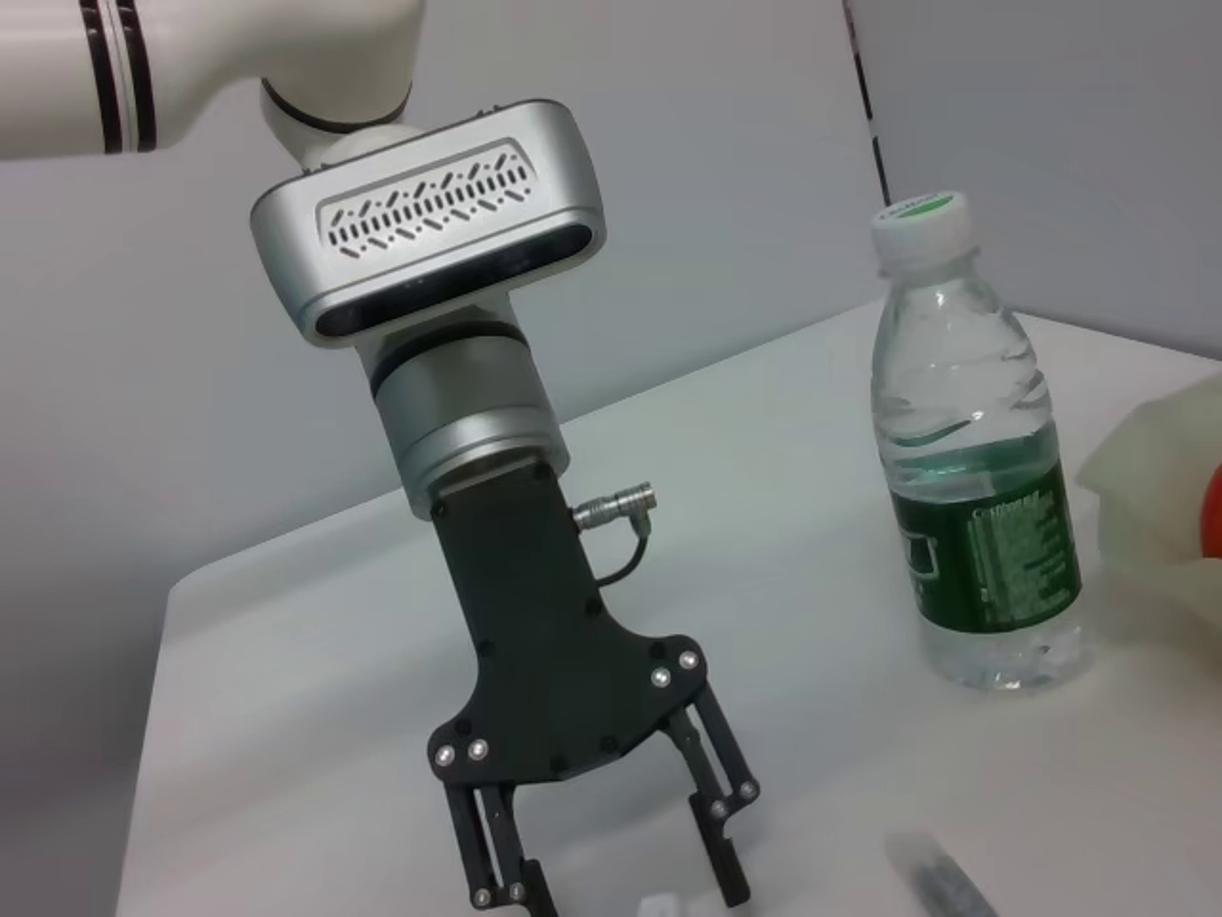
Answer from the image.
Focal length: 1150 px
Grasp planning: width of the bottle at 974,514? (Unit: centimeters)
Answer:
Looks like 5.9cm.
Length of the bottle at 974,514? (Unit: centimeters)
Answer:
Roughly 17.9cm.
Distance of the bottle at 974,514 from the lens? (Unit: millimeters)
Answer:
393mm.
